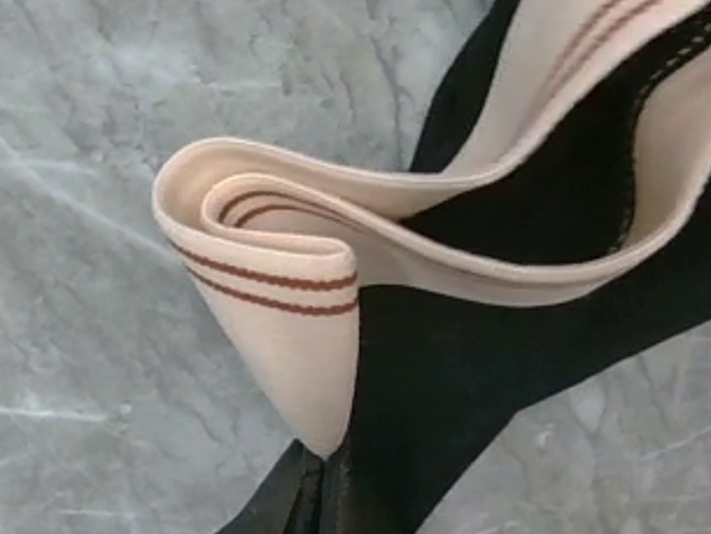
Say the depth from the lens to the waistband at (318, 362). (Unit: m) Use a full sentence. The waistband at (318, 362) is at a depth of 0.12 m.
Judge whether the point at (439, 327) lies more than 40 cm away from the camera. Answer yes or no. no
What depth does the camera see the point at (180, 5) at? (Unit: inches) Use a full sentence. From where the picture was taken, the point at (180, 5) is about 7 in away.
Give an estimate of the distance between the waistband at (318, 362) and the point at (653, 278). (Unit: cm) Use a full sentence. As the crow flies, the waistband at (318, 362) to the point at (653, 278) is 8 cm.
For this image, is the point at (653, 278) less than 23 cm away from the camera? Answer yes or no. yes
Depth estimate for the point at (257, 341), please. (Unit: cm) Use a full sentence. Measured from the camera, the point at (257, 341) is 12 cm away.
